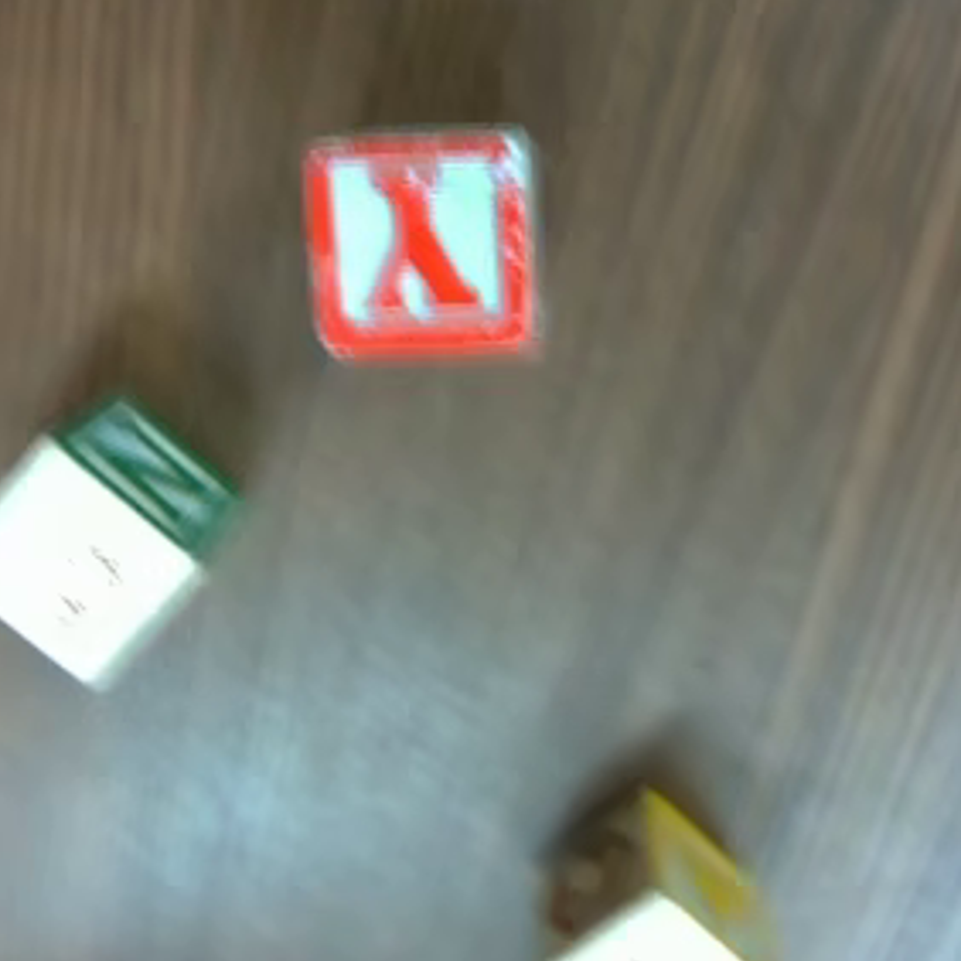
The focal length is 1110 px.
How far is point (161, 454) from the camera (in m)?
0.19
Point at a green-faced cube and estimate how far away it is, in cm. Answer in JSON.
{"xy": [76, 557], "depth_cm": 17.1}
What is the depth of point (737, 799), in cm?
21.1
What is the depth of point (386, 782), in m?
0.21
